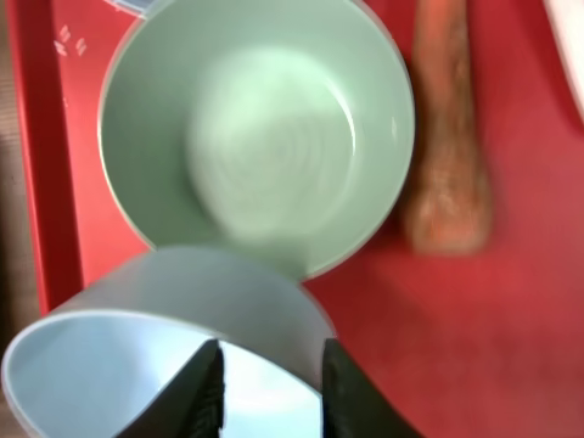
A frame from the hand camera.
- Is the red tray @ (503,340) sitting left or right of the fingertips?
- Right.
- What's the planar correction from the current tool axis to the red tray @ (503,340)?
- Right by 110 mm and down by 62 mm.
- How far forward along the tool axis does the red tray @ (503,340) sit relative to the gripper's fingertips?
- 73 mm.
